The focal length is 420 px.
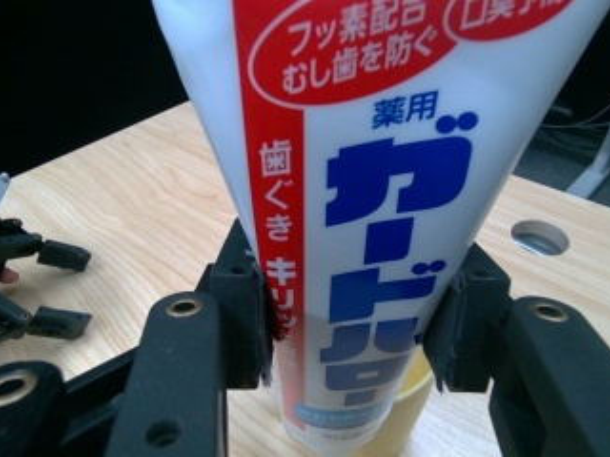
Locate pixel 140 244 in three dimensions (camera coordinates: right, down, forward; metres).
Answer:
(-0.167, 0.016, 0.421)

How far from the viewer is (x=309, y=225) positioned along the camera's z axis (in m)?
0.062

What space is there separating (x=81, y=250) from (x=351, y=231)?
15.41 inches

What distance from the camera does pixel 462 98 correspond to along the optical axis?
48 mm

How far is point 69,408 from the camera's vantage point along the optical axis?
2.38 inches

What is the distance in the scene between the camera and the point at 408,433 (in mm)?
225

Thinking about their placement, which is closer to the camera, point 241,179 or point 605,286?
point 241,179

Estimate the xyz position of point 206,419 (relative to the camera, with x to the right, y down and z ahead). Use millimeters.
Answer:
(-11, 22, 47)

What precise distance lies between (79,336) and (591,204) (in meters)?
0.496

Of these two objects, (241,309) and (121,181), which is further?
(121,181)

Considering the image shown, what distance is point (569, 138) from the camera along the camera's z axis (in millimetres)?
1709

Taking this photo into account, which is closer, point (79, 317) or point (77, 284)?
point (79, 317)

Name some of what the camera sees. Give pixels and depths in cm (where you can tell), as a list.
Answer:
- tube (363,191): 5.8 cm
- mug (401,400)

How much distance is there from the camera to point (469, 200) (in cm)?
6.0

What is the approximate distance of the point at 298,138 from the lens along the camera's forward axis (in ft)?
0.169

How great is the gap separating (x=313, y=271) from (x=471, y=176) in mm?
29

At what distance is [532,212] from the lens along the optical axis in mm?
414

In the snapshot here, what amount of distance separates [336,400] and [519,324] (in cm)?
5.0
